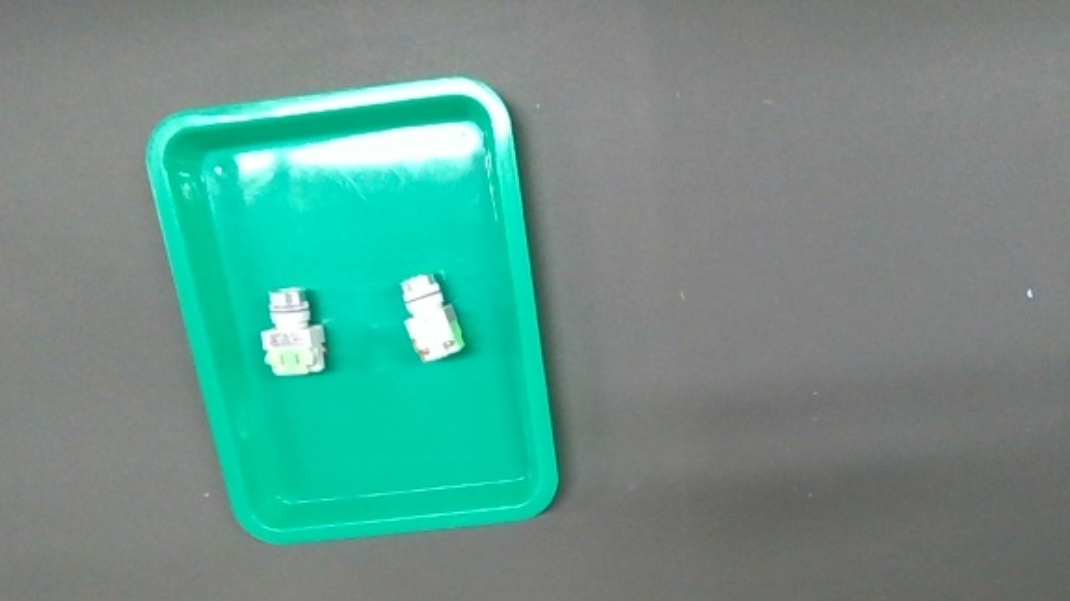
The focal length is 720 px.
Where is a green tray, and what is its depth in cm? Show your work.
Pixel: (345, 194)
Edge pixels: (323, 95), (380, 532)
Apparent size = √((380 − 323)² + (532 − 95)²) = 441 px
Physical size ≈ 33.2 cm
Depth = focal length × physical size / apparent size = 720 × 33.2 / 441 = 54.2 cm
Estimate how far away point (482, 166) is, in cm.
53.4
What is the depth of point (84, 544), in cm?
61.9
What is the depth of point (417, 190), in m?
0.54
